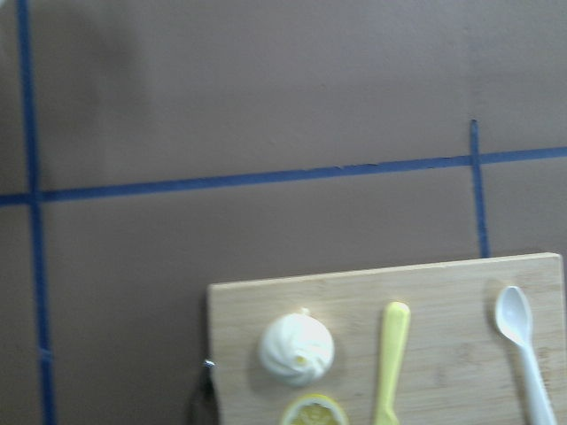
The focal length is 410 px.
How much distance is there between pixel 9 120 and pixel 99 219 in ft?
0.37

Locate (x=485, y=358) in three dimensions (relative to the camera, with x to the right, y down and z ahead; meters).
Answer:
(0.186, 0.132, 0.379)

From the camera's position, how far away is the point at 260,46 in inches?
14.92

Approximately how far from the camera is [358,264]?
38.3 cm

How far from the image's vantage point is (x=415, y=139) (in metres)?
0.39

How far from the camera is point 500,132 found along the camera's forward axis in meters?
0.41

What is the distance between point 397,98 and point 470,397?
11.26 inches

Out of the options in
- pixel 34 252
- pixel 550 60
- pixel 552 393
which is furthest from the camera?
pixel 550 60

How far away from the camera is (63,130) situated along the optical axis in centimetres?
35.6

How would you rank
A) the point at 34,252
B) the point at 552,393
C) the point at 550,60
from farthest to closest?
the point at 550,60 → the point at 552,393 → the point at 34,252

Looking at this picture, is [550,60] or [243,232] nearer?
[243,232]

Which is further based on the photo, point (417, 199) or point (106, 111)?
point (417, 199)

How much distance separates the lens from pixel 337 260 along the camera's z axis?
38.1 cm

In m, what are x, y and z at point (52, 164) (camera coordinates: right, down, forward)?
(-0.199, -0.044, 0.354)

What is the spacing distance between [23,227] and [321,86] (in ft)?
0.95

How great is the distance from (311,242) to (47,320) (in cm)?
23.7

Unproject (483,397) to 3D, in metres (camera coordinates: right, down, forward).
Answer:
(0.183, 0.167, 0.377)

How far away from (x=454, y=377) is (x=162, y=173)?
12.66 inches

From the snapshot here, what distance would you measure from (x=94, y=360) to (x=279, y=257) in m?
0.18

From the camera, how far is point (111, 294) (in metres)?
0.36

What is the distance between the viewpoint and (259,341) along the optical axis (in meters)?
0.35

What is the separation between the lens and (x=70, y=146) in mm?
356

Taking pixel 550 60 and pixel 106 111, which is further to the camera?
pixel 550 60
